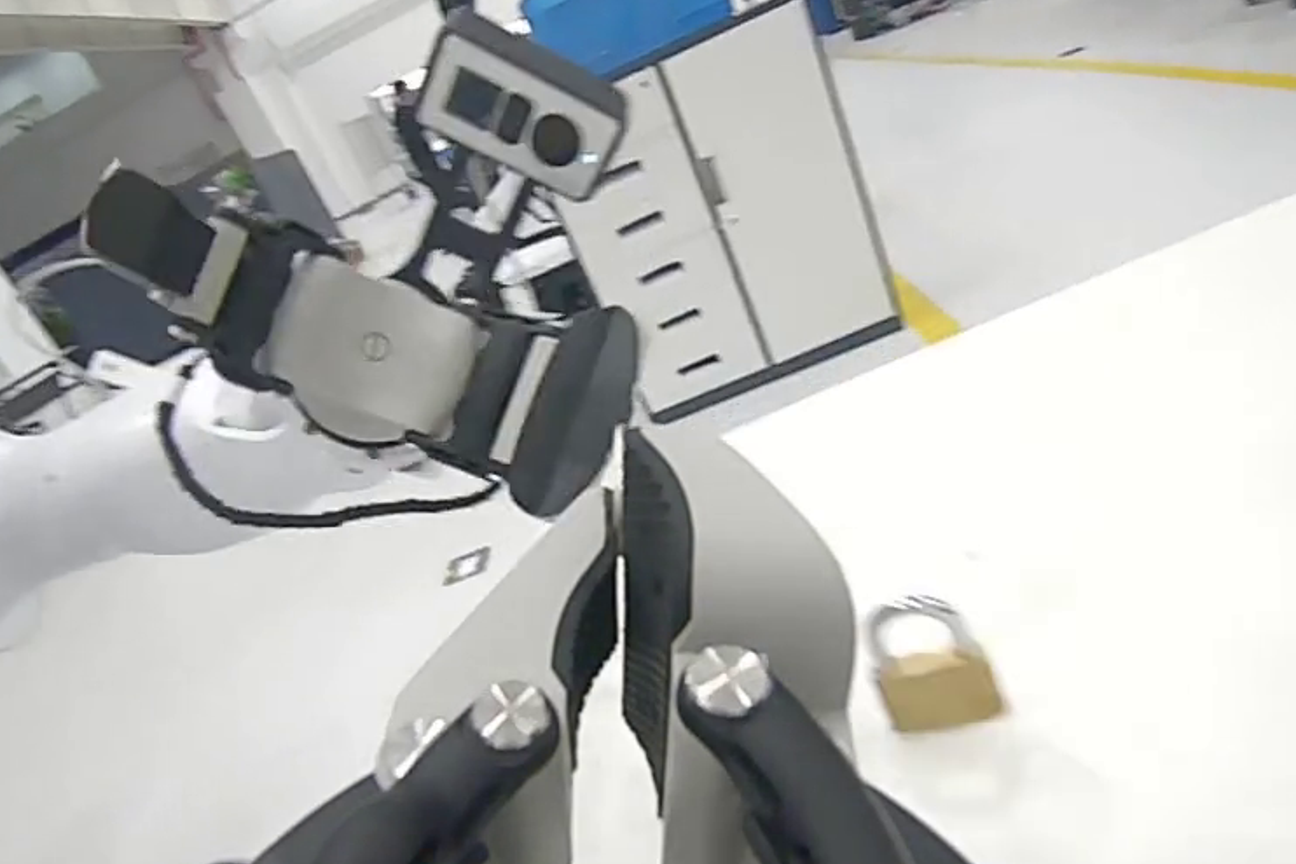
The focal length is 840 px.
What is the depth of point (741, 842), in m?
0.082
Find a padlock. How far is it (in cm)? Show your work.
Position in the image: (937, 669)
Edges: (876, 682), (982, 647)
Apparent size = √((982 − 876)² + (682 − 647)²) = 112 px
Physical size ≈ 4.1 cm
Depth = focal length × physical size ÷ apparent size = 840 × 4.1 ÷ 112 = 30.7 cm
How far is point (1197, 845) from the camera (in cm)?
24.6
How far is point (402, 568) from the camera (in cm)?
244.5
